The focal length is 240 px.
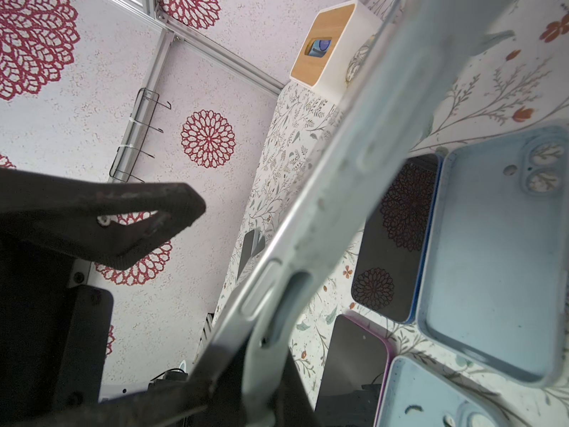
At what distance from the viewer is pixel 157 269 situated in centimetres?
68.2

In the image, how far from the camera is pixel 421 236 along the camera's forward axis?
22.7 cm

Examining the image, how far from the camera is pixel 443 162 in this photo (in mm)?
231

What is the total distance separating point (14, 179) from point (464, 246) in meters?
0.267

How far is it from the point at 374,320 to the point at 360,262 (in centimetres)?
5.5

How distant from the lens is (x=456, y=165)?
0.734 ft

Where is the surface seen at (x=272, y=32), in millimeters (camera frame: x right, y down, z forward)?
(-33, -444, 619)

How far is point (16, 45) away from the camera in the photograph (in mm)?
508

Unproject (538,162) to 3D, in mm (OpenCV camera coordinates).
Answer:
(169, -33, 180)

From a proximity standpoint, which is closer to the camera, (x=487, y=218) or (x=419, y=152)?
(x=487, y=218)

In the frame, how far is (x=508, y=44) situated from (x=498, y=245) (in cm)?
16.1

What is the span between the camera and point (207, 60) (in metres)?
0.724

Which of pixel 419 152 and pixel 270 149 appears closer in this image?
pixel 419 152

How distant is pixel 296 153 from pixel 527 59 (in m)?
0.359

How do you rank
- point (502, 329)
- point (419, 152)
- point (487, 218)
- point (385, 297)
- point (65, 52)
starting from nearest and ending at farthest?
point (502, 329) < point (487, 218) < point (385, 297) < point (419, 152) < point (65, 52)

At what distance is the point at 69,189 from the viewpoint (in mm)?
81

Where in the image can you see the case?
(346, 177)

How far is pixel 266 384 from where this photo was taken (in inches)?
2.47
